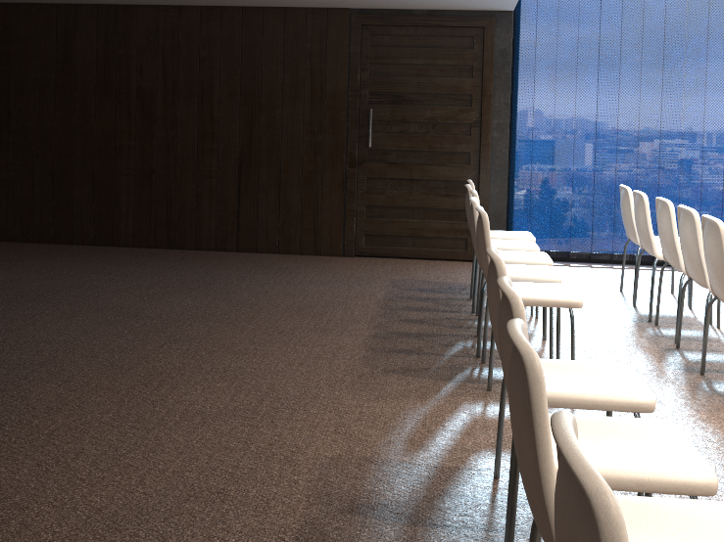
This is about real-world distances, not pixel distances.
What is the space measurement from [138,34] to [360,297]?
386cm

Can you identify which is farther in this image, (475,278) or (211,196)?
(211,196)

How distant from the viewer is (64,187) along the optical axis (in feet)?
28.7

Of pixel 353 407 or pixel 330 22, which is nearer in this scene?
pixel 353 407

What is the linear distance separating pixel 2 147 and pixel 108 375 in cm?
521

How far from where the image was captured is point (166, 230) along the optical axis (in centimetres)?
871

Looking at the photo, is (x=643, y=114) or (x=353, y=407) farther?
(x=643, y=114)

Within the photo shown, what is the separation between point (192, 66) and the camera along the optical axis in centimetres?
841

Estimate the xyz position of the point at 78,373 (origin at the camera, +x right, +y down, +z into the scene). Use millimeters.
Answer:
(-1448, 514, 4516)

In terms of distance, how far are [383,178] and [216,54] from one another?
2081 mm

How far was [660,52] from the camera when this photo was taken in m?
8.14

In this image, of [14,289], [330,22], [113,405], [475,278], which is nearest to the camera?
[113,405]

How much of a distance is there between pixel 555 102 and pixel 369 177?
6.47 feet

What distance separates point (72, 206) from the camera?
346 inches

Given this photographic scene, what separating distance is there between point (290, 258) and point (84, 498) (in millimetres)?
5361

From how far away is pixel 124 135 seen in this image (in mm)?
8606

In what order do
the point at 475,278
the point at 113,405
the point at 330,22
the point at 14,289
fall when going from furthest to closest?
the point at 330,22 > the point at 14,289 > the point at 475,278 > the point at 113,405

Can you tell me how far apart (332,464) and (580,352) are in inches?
89.1

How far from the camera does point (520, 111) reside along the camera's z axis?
836 cm

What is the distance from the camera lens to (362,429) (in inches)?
151

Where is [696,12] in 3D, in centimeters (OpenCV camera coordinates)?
(324, -249, 803)

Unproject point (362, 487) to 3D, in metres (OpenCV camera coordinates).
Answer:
(0.00, 0.77, 3.24)

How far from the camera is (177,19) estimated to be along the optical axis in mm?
8351
